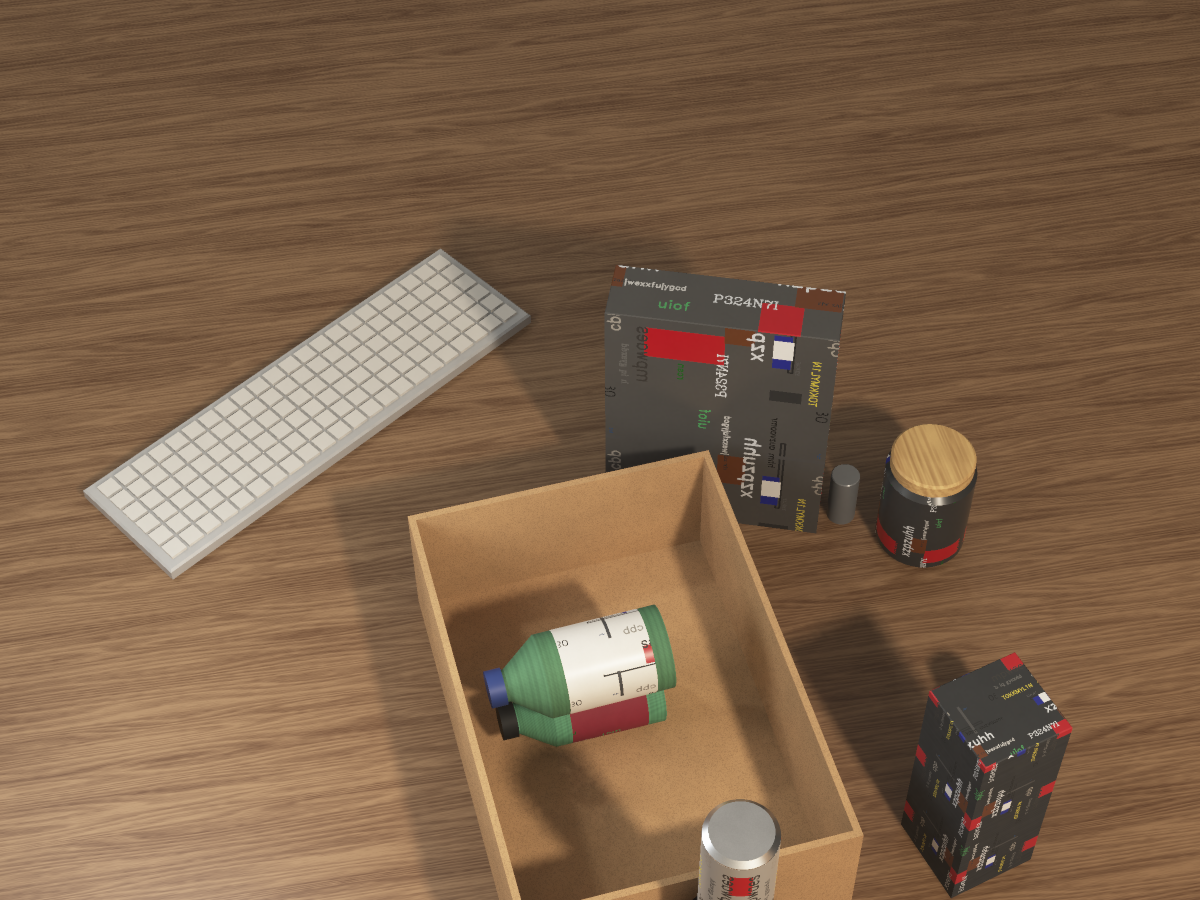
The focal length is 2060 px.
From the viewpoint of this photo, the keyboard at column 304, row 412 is 1.91 meters away.
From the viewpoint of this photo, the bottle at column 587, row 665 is 1.60 meters away.
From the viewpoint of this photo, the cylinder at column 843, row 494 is 1.81 meters away.
